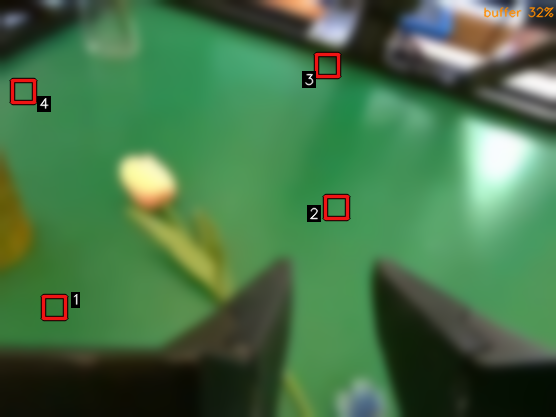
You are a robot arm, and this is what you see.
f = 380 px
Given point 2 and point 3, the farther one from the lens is point 3.
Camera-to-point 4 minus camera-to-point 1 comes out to 13.2cm.
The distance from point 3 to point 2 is 25.5cm.
